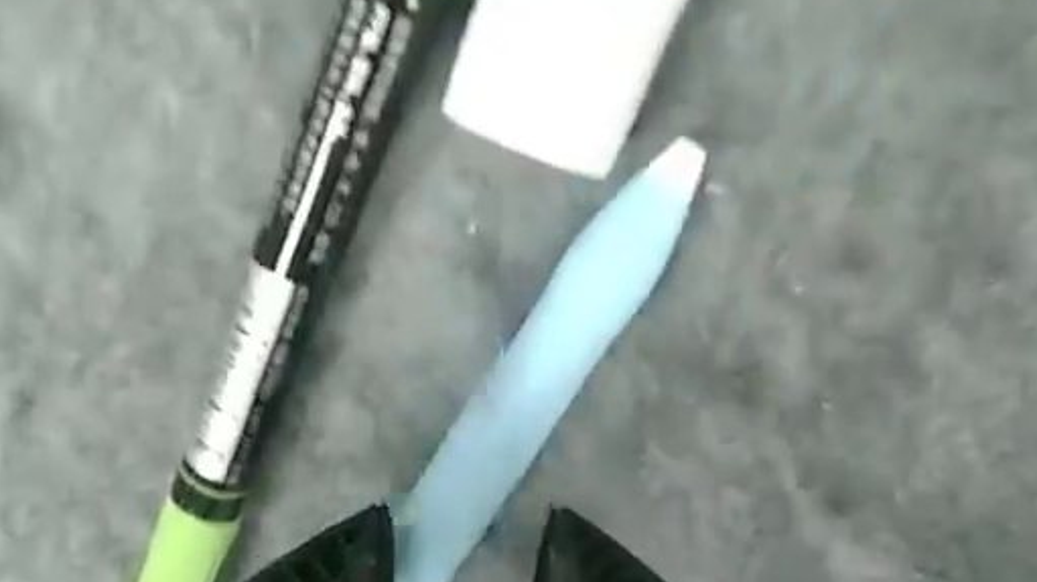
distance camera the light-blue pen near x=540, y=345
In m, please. 0.118 m.
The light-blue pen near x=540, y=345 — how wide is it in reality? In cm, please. 1.1 cm.
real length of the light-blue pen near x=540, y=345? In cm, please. 7.2 cm.
